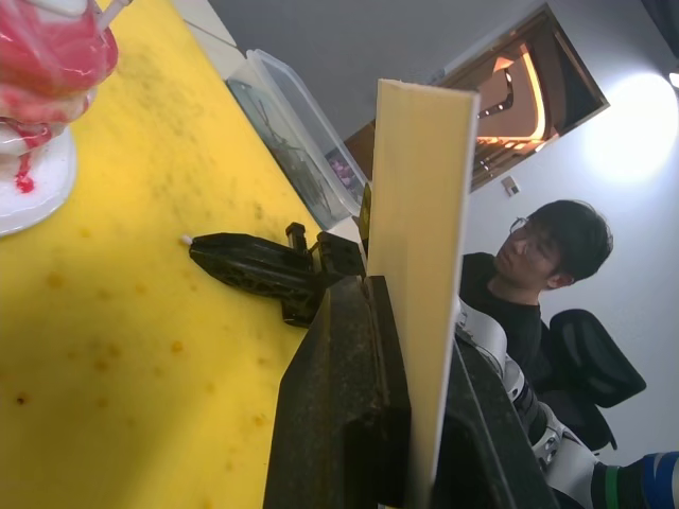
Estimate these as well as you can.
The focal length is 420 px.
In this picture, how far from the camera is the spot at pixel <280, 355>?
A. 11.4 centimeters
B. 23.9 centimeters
B

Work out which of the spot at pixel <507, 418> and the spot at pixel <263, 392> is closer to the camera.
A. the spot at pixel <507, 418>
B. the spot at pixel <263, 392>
A

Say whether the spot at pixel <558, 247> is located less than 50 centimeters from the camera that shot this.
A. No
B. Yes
A

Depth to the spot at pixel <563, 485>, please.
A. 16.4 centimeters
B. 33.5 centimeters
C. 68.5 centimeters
B

